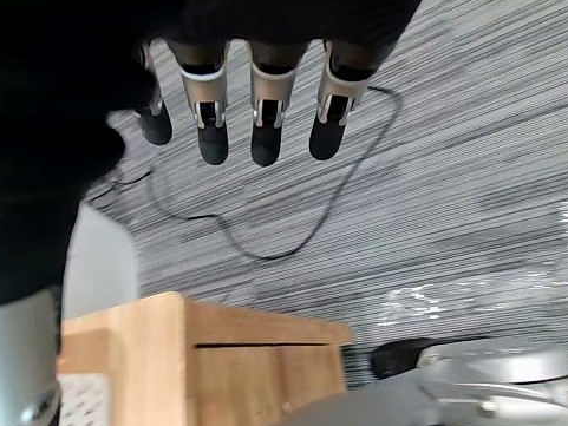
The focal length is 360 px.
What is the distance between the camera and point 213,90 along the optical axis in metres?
0.140

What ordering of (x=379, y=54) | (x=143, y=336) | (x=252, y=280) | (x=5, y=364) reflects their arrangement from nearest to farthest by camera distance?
(x=5, y=364) → (x=379, y=54) → (x=143, y=336) → (x=252, y=280)

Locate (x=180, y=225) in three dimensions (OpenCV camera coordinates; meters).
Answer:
(-0.276, 0.034, 0.923)

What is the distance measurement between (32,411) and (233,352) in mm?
285

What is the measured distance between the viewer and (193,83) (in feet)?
0.442

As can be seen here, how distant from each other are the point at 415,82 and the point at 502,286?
42.7 cm

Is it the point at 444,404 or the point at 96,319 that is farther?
the point at 96,319

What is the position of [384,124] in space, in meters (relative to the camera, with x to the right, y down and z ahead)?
(0.202, -0.179, 0.778)

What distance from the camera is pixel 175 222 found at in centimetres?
93.3

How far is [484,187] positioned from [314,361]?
1.417 ft

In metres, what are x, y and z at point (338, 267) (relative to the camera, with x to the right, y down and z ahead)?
(0.108, 0.110, 0.726)

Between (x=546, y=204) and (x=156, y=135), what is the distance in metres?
0.667

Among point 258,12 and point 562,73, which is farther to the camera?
point 562,73

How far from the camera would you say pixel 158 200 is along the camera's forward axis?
0.983 metres

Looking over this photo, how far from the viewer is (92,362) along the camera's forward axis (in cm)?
28.6

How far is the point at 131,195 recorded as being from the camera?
3.394ft

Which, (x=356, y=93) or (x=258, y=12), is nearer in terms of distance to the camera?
(x=258, y=12)

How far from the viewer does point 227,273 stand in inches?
32.46

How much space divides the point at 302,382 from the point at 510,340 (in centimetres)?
36.0

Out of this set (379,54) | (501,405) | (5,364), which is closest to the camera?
(5,364)

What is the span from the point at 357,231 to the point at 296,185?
176 millimetres

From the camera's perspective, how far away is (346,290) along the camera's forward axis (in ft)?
2.312

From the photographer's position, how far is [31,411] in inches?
2.50
